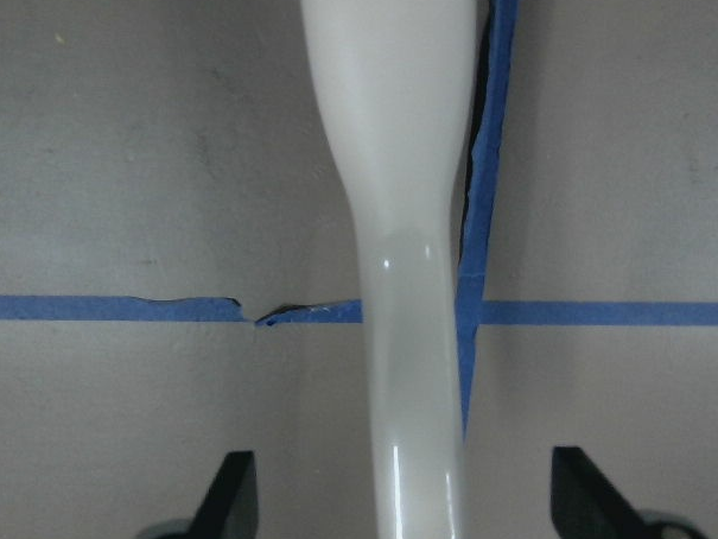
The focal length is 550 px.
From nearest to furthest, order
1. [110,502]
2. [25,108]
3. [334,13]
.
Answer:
1. [334,13]
2. [25,108]
3. [110,502]

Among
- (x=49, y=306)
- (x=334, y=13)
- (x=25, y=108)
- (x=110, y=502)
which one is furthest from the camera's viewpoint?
(x=110, y=502)

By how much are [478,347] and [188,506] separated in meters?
0.144

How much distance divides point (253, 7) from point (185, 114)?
39 mm

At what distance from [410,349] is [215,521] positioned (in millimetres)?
58

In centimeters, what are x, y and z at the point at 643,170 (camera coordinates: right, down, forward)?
(9.6, -3.3, 18.5)

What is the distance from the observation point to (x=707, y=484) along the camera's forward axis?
0.241 meters

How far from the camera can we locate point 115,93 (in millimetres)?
172

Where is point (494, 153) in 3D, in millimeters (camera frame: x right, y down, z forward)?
(45, -38, 181)

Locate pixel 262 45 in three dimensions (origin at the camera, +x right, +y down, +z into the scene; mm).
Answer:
(-29, -68, 168)

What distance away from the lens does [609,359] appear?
8.42 inches

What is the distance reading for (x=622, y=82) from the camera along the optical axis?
173 mm

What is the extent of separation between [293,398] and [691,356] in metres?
0.156

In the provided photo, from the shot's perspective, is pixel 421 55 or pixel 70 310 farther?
pixel 70 310

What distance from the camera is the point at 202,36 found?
16.6 centimetres

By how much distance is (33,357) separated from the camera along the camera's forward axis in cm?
20.9

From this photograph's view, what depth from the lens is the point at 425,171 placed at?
0.427 ft

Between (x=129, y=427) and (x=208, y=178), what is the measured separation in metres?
0.111

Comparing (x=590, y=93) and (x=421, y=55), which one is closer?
(x=421, y=55)

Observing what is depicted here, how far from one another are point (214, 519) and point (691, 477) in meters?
0.218

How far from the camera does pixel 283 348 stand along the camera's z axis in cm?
20.9

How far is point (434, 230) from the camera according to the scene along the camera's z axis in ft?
0.440

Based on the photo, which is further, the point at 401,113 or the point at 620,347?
the point at 620,347
